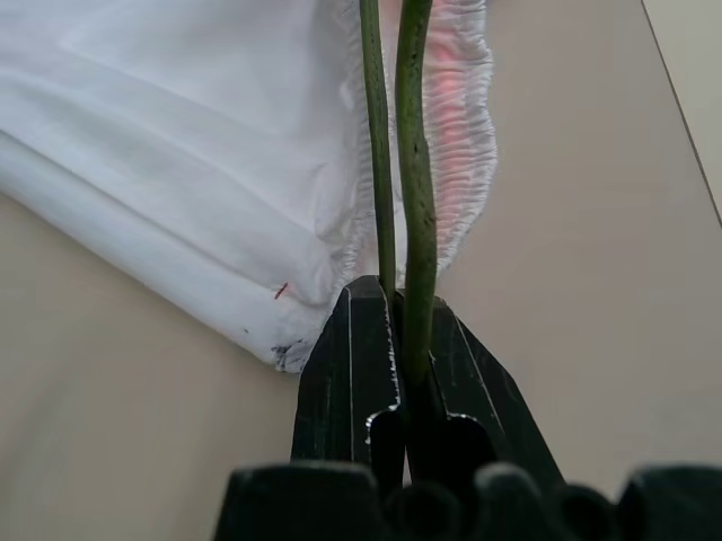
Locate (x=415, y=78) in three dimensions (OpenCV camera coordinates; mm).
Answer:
(9, -27, 63)

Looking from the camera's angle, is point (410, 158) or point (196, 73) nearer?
point (410, 158)

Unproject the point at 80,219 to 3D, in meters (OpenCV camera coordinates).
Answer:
(-0.101, -0.018, 0.163)

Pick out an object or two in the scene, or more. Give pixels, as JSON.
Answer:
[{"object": "olive-green wire hanger", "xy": [415, 169]}]

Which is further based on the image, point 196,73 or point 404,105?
point 196,73

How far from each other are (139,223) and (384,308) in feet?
0.416

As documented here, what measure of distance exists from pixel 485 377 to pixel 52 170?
0.174m

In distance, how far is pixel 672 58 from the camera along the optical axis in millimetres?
250

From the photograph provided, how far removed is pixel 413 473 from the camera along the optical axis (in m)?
0.064

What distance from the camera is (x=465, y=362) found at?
66 millimetres

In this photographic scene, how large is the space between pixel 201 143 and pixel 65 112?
0.052m

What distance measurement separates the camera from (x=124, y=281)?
0.545ft

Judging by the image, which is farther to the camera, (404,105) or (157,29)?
(157,29)

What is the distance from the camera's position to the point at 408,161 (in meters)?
0.063

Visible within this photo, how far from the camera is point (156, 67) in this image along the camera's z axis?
0.186 m

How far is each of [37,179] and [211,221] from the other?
0.212 feet

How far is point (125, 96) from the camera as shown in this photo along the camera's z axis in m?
0.179

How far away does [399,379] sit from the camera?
0.062m
